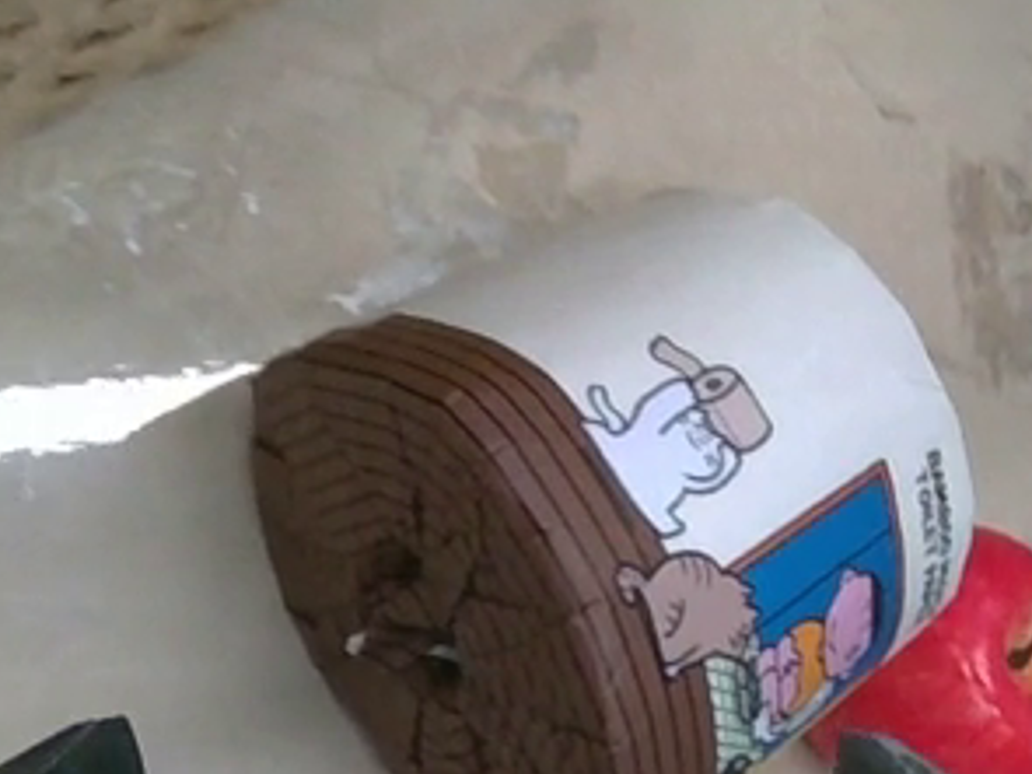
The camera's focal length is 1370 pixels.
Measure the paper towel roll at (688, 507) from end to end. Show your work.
True size ≈ 14.2 cm
Edge pixels: (327, 675), (943, 390)
Apparent size = √((943 − 327)² + (675 − 390)²) = 679 px
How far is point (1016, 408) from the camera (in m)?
0.47
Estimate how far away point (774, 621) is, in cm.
24.9
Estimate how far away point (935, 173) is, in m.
0.45
